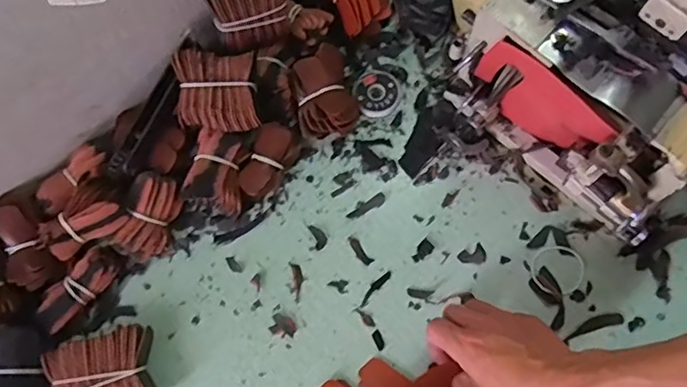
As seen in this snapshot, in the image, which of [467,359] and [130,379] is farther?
[130,379]

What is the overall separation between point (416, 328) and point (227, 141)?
0.254 metres

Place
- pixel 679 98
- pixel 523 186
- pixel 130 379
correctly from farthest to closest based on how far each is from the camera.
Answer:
pixel 523 186
pixel 130 379
pixel 679 98

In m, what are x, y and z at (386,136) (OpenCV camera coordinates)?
(0.045, -0.059, 0.585)

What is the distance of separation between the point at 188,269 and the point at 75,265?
103 millimetres

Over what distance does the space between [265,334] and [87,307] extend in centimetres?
16.8

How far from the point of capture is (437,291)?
54.0cm

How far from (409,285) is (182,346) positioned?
0.222 meters

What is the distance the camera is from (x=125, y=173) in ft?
1.769

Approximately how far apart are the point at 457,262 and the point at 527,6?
0.797ft

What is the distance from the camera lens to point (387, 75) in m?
0.592

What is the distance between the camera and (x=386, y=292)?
544 millimetres

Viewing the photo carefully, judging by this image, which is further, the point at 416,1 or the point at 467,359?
the point at 416,1

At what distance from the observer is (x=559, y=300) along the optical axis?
0.530m

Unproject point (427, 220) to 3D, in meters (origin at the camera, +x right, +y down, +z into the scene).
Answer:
(0.085, 0.027, 0.560)

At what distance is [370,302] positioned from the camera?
543 mm

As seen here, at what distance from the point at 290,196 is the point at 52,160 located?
225 mm

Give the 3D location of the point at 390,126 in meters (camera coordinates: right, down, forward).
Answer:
(0.049, -0.070, 0.587)

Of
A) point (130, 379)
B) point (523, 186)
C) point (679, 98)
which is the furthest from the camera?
point (523, 186)

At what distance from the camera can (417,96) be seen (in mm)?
594

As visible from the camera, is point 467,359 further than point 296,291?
No

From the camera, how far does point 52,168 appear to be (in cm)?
55.5

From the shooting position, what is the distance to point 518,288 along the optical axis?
0.538 m
